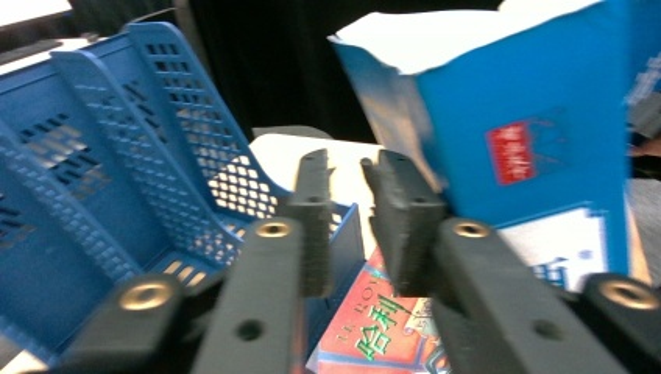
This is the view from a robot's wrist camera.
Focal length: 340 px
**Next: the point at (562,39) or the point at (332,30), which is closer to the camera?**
point at (562,39)

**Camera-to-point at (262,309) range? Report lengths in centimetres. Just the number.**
5.5

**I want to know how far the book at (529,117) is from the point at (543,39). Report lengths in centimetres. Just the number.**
1.7

